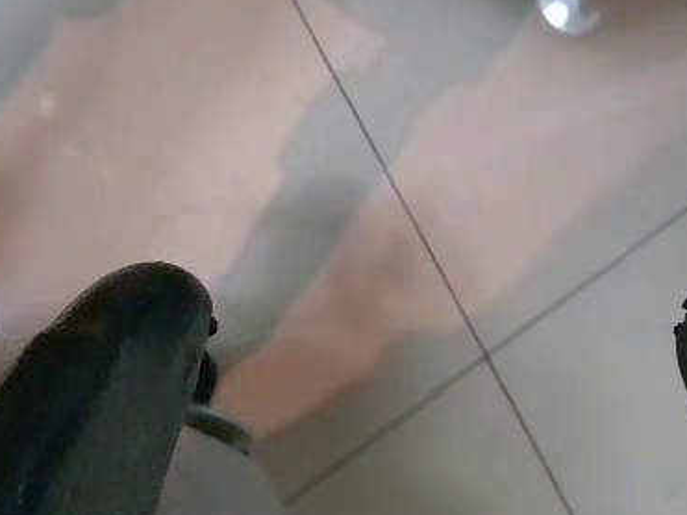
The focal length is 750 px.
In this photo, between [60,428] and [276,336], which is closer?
[60,428]

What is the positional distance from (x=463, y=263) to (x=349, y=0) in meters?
0.265

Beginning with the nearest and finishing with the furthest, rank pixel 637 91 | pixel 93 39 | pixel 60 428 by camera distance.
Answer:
pixel 60 428 < pixel 93 39 < pixel 637 91

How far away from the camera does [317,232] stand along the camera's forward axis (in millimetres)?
658

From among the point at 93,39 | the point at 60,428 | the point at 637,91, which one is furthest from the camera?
the point at 637,91

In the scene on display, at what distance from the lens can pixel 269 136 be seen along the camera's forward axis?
0.646 metres

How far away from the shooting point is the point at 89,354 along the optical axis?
0.238 ft

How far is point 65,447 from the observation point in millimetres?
64

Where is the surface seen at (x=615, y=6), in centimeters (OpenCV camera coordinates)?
(29.1, -26.9, 77.6)

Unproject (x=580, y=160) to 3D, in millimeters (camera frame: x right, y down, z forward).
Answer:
(245, -101, 760)

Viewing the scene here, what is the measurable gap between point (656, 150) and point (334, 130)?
1.203 ft

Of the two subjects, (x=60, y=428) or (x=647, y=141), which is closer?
(x=60, y=428)

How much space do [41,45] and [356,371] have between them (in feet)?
1.213

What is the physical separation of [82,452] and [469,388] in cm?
66.4

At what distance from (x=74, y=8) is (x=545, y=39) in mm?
449

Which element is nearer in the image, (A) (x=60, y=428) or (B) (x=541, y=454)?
(A) (x=60, y=428)

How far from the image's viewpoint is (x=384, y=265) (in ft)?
2.223

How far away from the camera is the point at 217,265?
628mm

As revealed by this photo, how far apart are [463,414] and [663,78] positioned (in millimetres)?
425

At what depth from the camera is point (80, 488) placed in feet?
0.216

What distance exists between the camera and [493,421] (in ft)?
2.344

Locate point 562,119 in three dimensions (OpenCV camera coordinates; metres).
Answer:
(0.225, -0.142, 0.756)

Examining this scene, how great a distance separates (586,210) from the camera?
759 mm
